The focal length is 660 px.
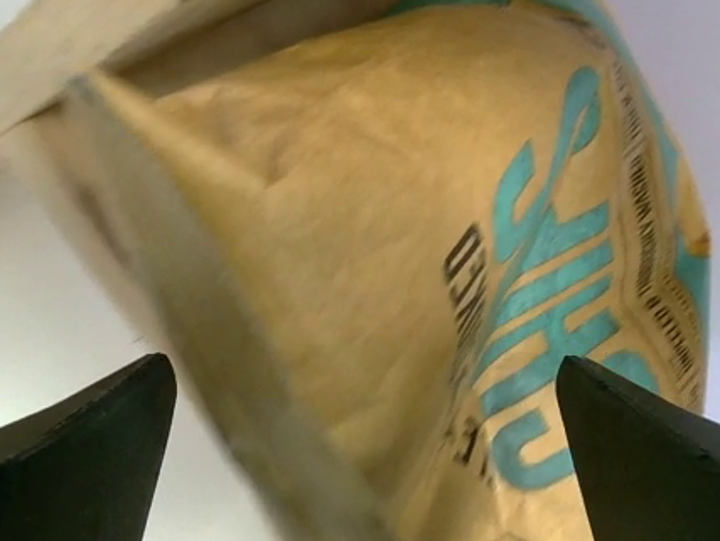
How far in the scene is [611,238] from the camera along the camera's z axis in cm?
17.5

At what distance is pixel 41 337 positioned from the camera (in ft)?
1.14

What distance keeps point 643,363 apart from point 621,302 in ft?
0.07

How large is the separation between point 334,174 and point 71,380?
0.996 ft

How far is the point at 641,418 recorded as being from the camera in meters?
0.11

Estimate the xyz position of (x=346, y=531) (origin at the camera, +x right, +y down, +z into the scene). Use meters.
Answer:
(-0.002, 0.046, 0.115)

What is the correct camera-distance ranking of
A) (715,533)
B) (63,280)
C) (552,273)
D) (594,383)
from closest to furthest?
(715,533) → (594,383) → (552,273) → (63,280)

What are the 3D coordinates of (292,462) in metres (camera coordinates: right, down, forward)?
(-0.011, 0.032, 0.108)

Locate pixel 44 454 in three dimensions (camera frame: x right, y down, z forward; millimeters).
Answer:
(-44, 26, 92)

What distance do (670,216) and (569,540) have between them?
9.8 centimetres

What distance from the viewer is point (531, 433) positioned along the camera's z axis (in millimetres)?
172

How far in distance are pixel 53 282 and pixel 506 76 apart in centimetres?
30.0

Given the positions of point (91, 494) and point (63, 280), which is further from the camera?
point (63, 280)

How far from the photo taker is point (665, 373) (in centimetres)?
19.1

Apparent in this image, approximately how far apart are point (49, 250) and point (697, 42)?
0.38 metres

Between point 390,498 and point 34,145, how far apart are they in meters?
0.10

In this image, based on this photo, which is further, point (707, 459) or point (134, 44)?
point (134, 44)

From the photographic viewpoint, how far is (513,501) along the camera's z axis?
174 mm

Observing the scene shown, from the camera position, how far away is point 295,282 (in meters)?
0.10

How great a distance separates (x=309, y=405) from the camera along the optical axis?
0.327ft

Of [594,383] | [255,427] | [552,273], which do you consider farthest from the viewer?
[552,273]

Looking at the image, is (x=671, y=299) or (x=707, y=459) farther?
(x=671, y=299)

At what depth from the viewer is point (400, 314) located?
0.11 m
